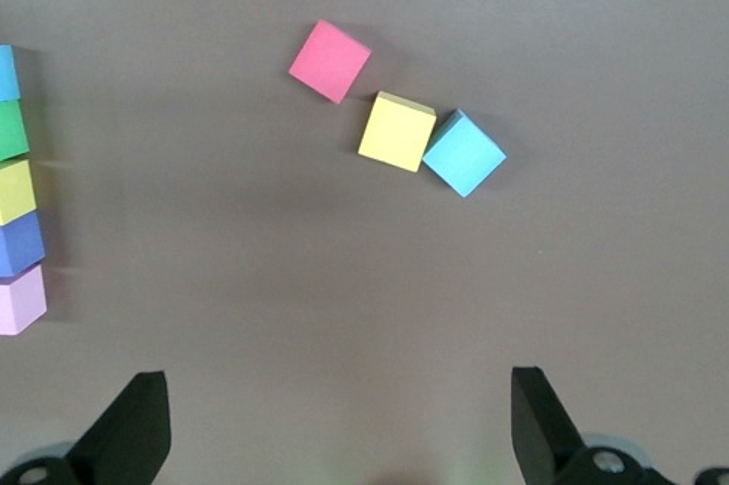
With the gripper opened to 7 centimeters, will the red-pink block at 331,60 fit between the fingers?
yes
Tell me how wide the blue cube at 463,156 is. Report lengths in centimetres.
6.8 centimeters
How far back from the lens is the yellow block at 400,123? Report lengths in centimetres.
57.5 centimeters
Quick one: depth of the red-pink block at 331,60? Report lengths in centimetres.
56.4 centimeters
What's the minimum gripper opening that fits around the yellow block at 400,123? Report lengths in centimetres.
6.1 centimeters
